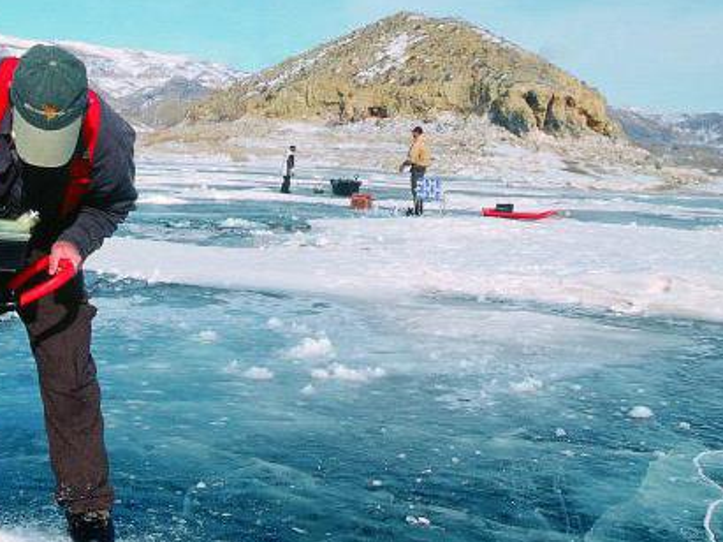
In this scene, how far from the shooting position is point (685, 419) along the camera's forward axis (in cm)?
517

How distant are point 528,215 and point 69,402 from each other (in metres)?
17.6

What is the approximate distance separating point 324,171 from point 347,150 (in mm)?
17374

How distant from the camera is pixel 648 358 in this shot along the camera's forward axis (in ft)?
22.0

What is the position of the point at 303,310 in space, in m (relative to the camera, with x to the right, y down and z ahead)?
(-0.50, 0.34, 7.77)

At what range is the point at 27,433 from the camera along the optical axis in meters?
4.12

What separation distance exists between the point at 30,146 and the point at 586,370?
457cm

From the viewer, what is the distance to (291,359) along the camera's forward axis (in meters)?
5.89

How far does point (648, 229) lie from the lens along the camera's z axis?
19.4 m

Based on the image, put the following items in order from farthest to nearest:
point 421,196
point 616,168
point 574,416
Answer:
point 616,168
point 421,196
point 574,416

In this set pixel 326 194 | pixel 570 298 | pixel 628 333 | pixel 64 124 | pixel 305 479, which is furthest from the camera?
pixel 326 194

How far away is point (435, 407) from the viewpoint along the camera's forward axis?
199 inches

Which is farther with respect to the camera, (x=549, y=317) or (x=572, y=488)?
(x=549, y=317)

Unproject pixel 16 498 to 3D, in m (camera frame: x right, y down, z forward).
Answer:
(-1.31, 0.86, 3.35)

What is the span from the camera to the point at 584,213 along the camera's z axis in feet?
80.8

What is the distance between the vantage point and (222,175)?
3783cm

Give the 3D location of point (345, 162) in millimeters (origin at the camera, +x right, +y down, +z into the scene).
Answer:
(-1064, -6936, 59138)

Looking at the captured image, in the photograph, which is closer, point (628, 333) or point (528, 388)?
point (528, 388)

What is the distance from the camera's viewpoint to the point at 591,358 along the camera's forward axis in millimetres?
6571

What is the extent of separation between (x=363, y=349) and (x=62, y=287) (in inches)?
143

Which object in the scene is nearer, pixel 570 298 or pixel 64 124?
pixel 64 124

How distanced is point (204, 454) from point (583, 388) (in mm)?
2643

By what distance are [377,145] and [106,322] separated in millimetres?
62525
